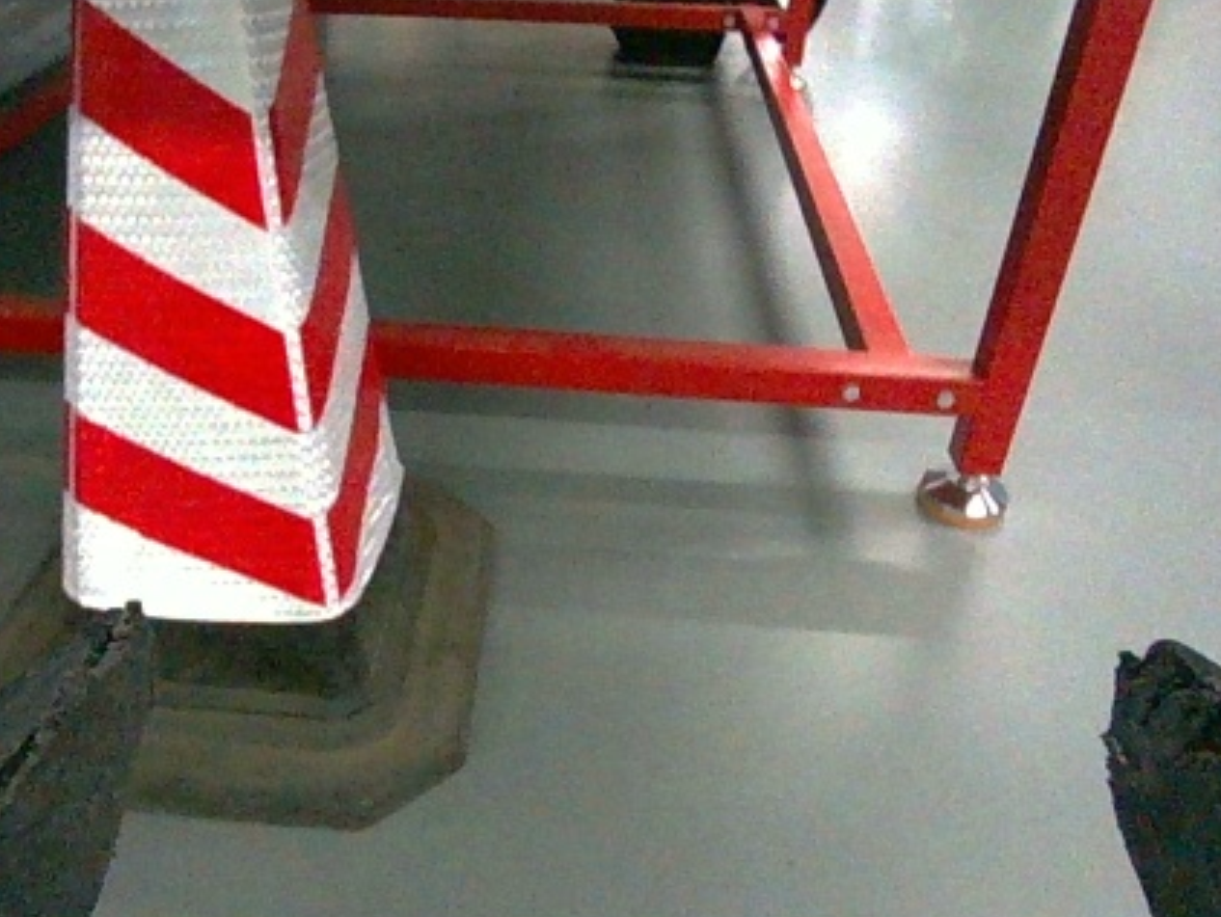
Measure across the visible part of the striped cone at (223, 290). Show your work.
Physical span ≈ 19.9 cm
Edges: (71, 288), (363, 292)
Apparent span = √((363 - 71)² + (292 - 288)²) = 292 px
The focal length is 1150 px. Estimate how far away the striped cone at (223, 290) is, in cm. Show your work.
Depth = focal length × physical span / apparent span = 1150 × 19.9 / 292 = 78.4 cm
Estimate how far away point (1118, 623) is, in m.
0.929
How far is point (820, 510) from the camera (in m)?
1.063
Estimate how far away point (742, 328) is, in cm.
138.7
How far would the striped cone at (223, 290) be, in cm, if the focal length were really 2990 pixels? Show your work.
Depth = focal length × physical span / apparent span = 2990 × 19.9 / 292 = 203.8 cm
